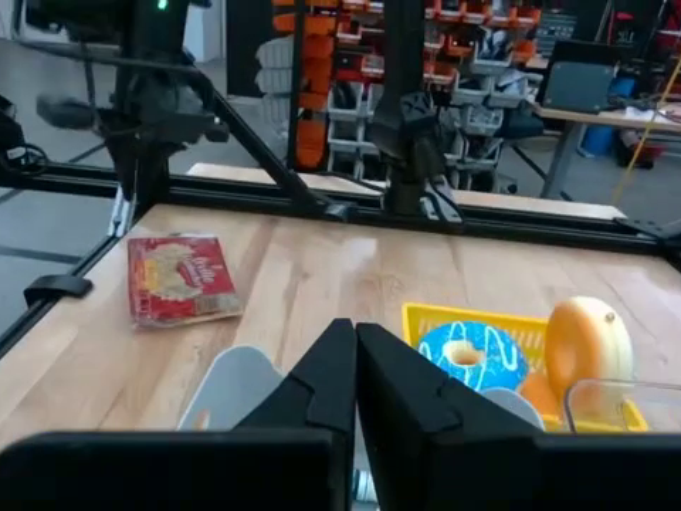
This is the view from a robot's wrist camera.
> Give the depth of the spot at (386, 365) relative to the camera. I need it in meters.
0.080 m.
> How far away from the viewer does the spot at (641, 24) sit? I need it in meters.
3.863 m, roughly.
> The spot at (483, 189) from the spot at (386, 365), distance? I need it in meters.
approx 2.310 m
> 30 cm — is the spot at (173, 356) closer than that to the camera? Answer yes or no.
no
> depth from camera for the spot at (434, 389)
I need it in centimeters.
The camera is 7.0 cm from the spot at (434, 389).
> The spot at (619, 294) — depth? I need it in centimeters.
55.5 cm.
